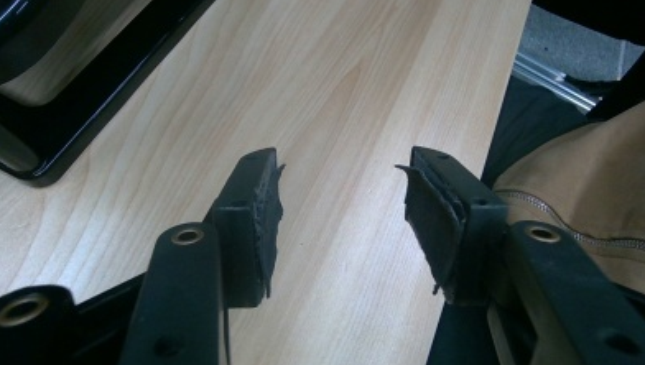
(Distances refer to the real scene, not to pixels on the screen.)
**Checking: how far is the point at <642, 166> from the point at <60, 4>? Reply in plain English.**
Close to 397 mm.

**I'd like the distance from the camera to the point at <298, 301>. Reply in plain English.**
Around 216 mm.

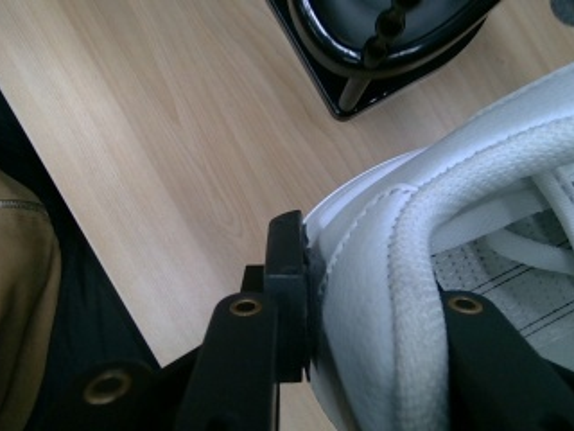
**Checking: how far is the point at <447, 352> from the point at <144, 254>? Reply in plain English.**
Close to 323 mm.

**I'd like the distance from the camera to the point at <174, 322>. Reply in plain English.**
Around 346 mm.

